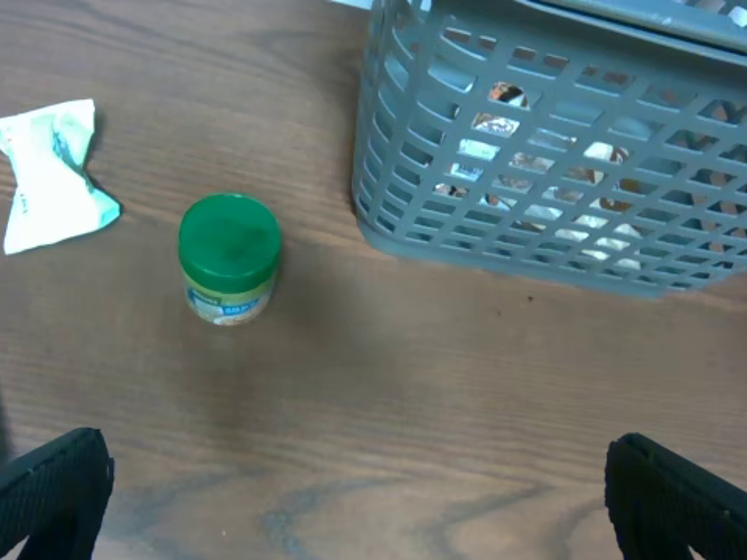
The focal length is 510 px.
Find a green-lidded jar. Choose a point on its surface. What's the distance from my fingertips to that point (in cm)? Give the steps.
Where the fingertips would meet: at (354, 459), depth: about 9.5 cm
Green-lidded jar: at (229, 231), depth: about 33.1 cm
Ahead = object depth - fingertip depth = 33.1 - 9.5 = 23.6 cm
Right of the fingertips: about -8.4 cm
Down from the fingertips: about -6.6 cm
Total distance = sqrt(ahead^2 + right^2 + down^2) = sqrt(23.6^2 + (-8.4)^2 + (-6.6)^2) = 25.9 cm
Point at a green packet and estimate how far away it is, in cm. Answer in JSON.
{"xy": [61, 207], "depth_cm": 36.4}
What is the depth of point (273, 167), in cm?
46.7
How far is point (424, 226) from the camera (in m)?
0.395
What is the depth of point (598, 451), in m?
0.412
